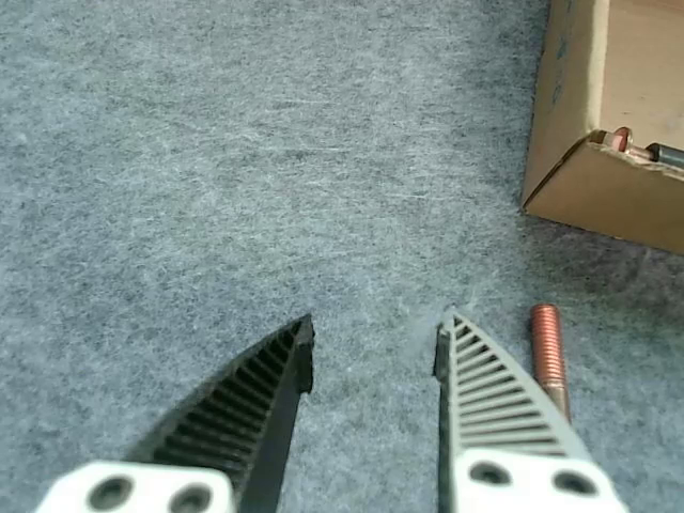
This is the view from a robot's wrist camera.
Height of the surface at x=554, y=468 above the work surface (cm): 8.6
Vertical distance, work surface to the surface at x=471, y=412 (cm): 7.3
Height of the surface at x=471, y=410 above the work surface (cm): 7.3
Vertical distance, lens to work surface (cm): 16.7
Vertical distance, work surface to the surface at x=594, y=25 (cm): 5.3
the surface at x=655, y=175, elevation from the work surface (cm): 4.4
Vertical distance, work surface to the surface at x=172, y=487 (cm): 8.6
